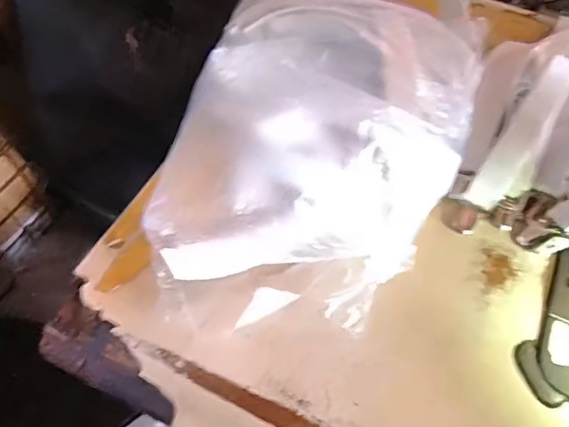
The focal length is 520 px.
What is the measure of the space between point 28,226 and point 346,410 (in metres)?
0.83

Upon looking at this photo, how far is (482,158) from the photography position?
40.3 centimetres

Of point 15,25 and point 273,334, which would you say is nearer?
point 273,334

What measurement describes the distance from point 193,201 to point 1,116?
0.67 metres

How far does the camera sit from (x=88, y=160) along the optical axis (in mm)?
1012

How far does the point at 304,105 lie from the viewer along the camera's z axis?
37.7cm

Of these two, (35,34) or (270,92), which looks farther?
(35,34)

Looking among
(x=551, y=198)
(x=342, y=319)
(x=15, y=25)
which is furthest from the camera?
(x=15, y=25)

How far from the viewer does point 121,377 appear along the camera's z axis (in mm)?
355

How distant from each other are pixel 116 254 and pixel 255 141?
0.13 m

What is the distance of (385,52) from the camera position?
39.2 centimetres

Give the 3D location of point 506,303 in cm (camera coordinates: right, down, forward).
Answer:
(15.7, 6.3, 35.9)

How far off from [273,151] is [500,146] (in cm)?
18.4

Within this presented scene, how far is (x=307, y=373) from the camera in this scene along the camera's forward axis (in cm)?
33.8

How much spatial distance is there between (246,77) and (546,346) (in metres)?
0.28

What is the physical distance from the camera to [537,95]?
0.41m

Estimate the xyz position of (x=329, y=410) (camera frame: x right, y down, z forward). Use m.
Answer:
(0.028, 0.122, 0.323)

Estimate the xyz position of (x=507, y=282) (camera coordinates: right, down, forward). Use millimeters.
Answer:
(162, 50, 368)

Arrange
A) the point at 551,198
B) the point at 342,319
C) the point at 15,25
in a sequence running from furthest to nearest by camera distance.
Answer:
the point at 15,25 → the point at 551,198 → the point at 342,319

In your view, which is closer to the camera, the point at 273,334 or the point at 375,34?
the point at 273,334

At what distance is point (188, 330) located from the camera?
0.35 metres

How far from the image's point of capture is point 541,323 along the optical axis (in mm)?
352

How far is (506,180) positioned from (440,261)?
89mm
